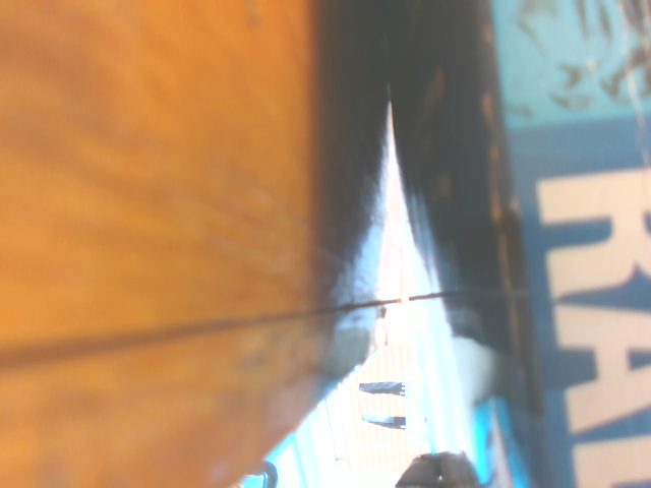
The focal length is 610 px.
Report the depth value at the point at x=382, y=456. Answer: 193.1 centimeters
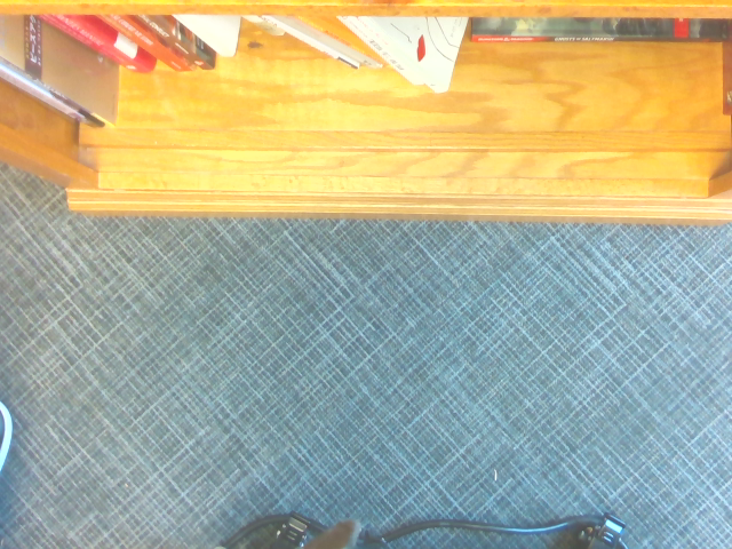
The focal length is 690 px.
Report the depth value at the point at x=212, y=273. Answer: 104.9 centimeters
